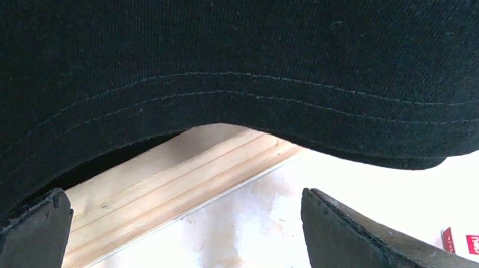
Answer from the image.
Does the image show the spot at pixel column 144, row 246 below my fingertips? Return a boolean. true
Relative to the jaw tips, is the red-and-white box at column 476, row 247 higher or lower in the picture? lower
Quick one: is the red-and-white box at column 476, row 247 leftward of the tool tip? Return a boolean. false
